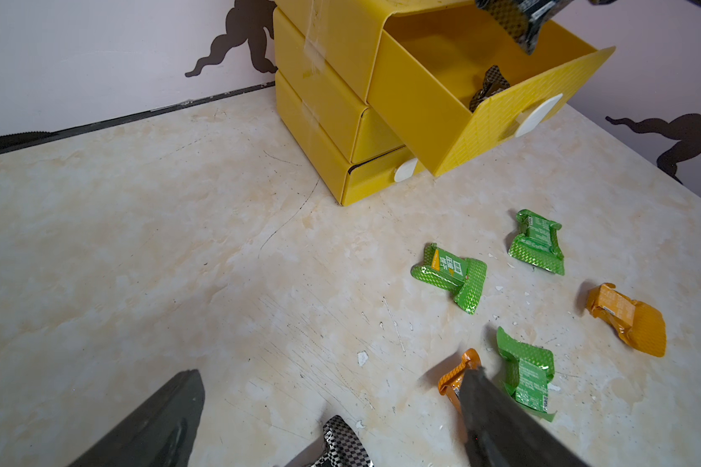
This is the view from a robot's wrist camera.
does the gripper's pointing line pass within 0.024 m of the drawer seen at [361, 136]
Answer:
no
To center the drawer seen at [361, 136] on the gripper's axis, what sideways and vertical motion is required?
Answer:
The gripper should go 3.8 cm to the right and 3.7 cm up.
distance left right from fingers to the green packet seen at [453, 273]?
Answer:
15.3 cm to the right or so.
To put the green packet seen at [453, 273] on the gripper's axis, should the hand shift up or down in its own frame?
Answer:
Move the gripper down.
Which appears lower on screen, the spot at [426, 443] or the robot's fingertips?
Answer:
In the 2D image, the spot at [426, 443] appears lower than the robot's fingertips.
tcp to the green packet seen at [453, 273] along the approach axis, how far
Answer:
Roughly 21.2 cm ahead of the tips.
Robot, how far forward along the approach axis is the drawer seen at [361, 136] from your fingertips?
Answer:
23.5 cm more.
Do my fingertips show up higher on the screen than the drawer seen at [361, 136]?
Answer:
No.
